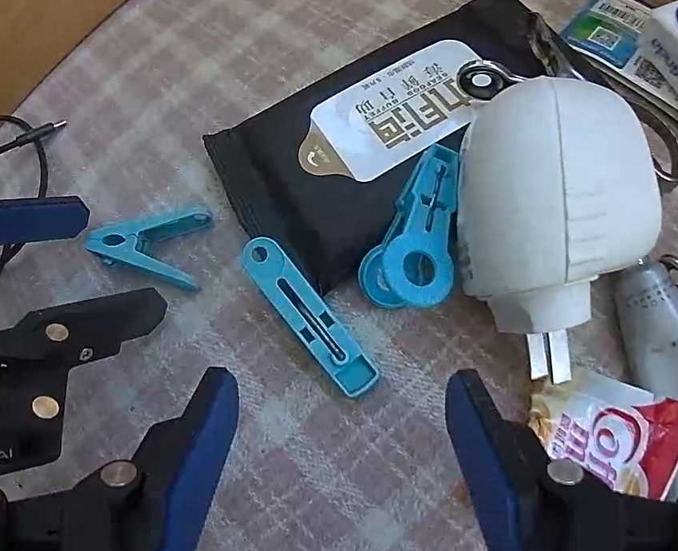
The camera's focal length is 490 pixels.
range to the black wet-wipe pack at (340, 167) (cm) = 16.1
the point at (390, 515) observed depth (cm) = 13.4
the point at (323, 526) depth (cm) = 13.6
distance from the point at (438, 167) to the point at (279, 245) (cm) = 5.7
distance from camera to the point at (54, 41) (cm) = 23.2
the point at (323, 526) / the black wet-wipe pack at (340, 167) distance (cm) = 11.6
